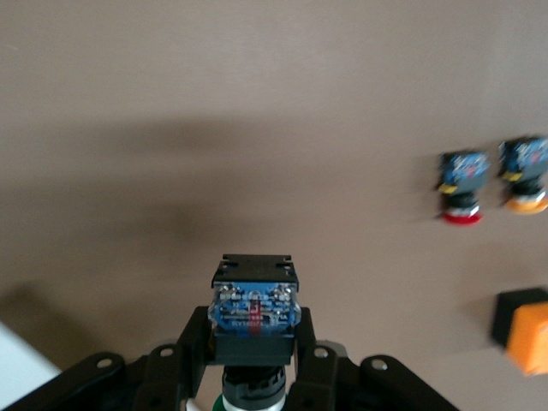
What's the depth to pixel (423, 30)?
The depth of pixel (423, 30) is 0.314 m.
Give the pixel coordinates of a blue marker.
No blue marker in view, so I can't say.
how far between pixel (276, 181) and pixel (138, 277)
distance from pixel (276, 181) to pixel (138, 277) is roughly 0.178 m
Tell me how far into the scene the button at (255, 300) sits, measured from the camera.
Looking through the camera, the button at (255, 300) is about 0.133 m away.
